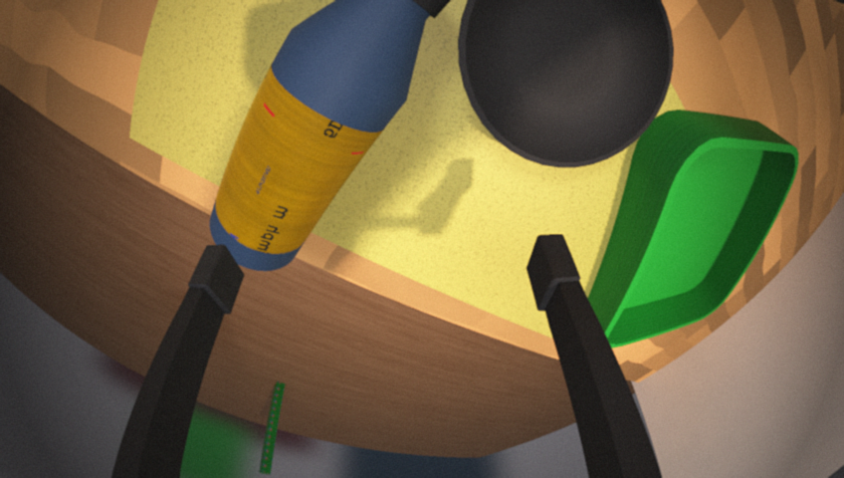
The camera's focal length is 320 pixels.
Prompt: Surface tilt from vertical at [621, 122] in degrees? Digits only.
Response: 39

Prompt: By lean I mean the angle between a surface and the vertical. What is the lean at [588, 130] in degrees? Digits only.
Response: 47

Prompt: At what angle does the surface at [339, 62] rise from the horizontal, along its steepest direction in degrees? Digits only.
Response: 25

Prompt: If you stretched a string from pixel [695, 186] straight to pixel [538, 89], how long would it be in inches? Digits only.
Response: 6

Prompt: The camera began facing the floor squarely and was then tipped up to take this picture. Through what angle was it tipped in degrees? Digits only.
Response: 41

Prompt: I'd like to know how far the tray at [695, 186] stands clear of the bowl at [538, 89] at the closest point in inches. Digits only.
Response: 1

